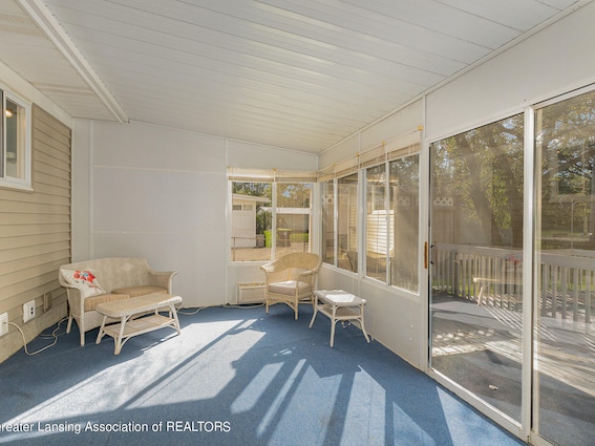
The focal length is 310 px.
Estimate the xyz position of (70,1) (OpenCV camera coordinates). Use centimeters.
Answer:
(-150, -146, 205)

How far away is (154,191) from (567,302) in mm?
4817

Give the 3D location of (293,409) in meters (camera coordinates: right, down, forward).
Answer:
(-0.03, 1.36, 2.27)

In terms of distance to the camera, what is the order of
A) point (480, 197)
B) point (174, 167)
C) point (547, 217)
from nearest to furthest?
point (547, 217), point (480, 197), point (174, 167)

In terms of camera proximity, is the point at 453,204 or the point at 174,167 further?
the point at 174,167

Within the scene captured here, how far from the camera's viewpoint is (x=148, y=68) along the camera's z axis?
295cm

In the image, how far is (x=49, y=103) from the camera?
3.77 m

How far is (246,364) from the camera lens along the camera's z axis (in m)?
2.95

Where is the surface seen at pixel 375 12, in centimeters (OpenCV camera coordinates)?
(46, -126, 188)

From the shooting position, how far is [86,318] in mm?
3453

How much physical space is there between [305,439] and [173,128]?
175 inches

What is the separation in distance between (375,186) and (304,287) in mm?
1731

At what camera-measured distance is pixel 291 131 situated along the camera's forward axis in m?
4.44

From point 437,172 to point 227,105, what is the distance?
2448 mm

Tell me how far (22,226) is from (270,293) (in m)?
2.99

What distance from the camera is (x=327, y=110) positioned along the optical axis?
11.7 feet

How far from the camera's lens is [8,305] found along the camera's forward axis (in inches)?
119

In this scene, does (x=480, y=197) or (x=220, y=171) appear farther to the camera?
(x=220, y=171)

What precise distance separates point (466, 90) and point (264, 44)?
63.4 inches

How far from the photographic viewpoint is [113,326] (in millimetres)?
3450

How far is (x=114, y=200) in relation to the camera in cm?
455

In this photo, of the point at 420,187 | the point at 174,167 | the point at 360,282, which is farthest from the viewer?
the point at 174,167

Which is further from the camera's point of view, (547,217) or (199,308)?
(199,308)
